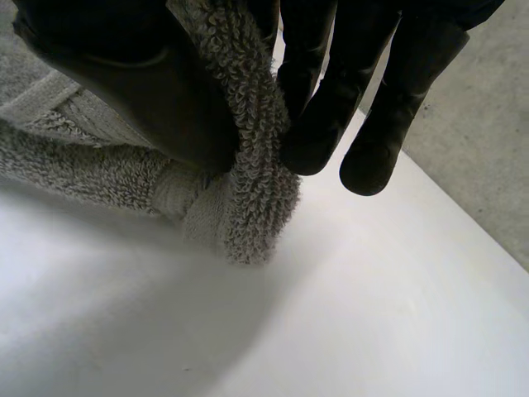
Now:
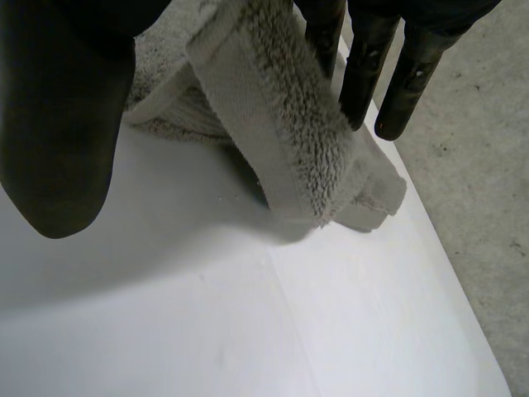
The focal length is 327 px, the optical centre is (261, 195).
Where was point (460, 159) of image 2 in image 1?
[446, 112]
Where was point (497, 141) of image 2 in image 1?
[476, 80]
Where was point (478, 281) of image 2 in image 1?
[516, 233]
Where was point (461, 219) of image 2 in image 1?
[471, 174]
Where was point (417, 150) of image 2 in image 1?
hidden
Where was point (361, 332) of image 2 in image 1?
[352, 382]
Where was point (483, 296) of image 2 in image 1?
[527, 247]
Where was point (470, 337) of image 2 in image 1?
[524, 302]
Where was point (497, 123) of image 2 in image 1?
[469, 62]
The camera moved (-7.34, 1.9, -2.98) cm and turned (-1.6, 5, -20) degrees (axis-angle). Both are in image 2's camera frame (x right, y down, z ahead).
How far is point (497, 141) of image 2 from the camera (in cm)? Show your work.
Same point in image 1: (476, 80)
Lens distortion: small
Without the rotation = (476, 80) rotated by (1.6, -5, 20) degrees = (465, 149)
Shift in x = 465 − 497 = -32 px
Pixels from centre = 465 − 261 = 204 px
Depth = (focal length × move right − pixels from centre × move ahead) ÷ shift = (327 × (-7.34) − 204 × (-2.98)) ÷ (-32) = (-2400.18 − (-607.92)) ÷ (-32) = -1792.26 ÷ (-32) = 56.0 cm
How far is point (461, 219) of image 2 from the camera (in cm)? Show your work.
Same point in image 1: (471, 174)
Lens distortion: small
Without the rotation = (471, 174) rotated by (1.6, -5, 20) degrees = (429, 231)
Shift in x = 429 − 461 = -32 px
Pixels from centre = 429 − 261 = 168 px
Depth = (focal length × move right − pixels from centre × move ahead) ÷ shift = (327 × (-7.34) − 168 × (-2.98)) ÷ (-32) = (-2400.18 − (-500.64)) ÷ (-32) = -1899.54 ÷ (-32) = 59.4 cm
